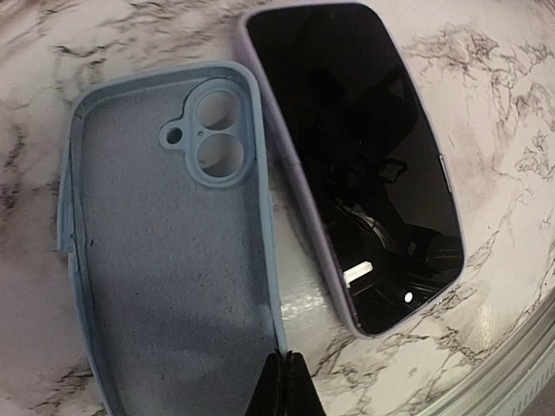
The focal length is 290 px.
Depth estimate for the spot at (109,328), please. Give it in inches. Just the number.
3.9
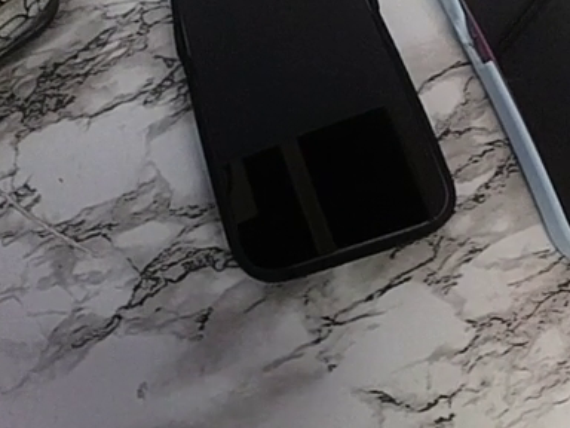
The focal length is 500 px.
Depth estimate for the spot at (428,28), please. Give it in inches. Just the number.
7.5
